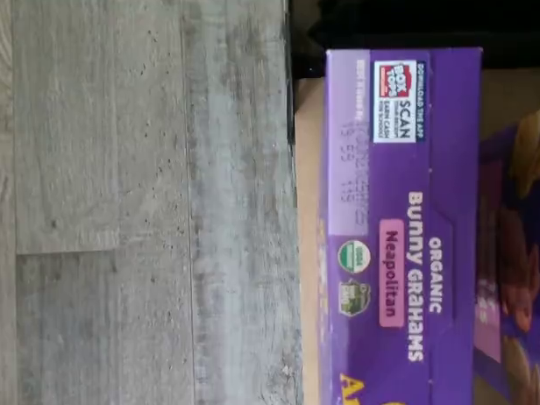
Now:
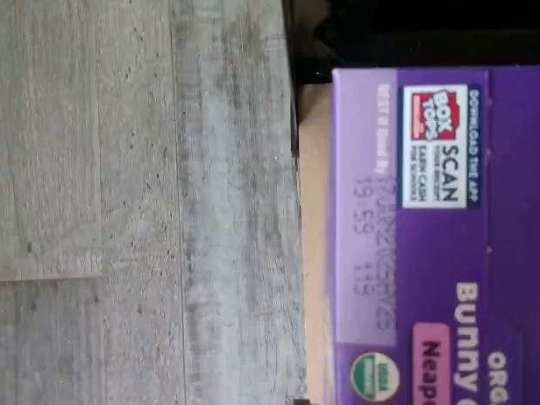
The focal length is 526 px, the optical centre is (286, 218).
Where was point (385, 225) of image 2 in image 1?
[361, 155]
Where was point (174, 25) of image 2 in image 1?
[183, 28]
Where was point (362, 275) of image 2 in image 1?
[346, 189]
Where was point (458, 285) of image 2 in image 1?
[410, 193]
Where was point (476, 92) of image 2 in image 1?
[422, 65]
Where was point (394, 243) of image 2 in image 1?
[368, 166]
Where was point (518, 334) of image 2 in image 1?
[449, 225]
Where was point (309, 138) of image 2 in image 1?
[304, 123]
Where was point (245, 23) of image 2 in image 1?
[246, 27]
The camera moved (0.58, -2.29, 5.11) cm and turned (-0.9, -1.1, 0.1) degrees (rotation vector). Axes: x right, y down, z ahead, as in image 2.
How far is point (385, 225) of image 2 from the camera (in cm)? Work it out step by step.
Match in image 1: (361, 155)
Lens distortion: small
Corrected for the turn = (361, 155) rotated by (0.9, 1.1, -0.1) degrees = (371, 146)
Parallax in y = 146 - 225 = -79 px
Pixels from centre = 146 - 218 = -72 px
Depth = (focal length × move down - pixels from centre × move ahead) / parallax = (526 × (-2.29) - (-72) × 5.11) / (-79) = (-1204.54 - (-367.92)) / (-79) = -836.62 / (-79) = 10.6 cm
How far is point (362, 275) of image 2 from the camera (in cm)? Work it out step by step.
Match in image 1: (346, 189)
Lens distortion: small
Corrected for the turn = (346, 189) rotated by (0.9, 1.1, -0.1) degrees = (356, 181)
Parallax in y = 181 - 275 = -94 px
Pixels from centre = 181 - 218 = -37 px
Depth = (focal length × move down - pixels from centre × move ahead) / parallax = (526 × (-2.29) - (-37) × 5.11) / (-94) = (-1204.54 - (-189.07)) / (-94) = -1015.47 / (-94) = 10.8 cm
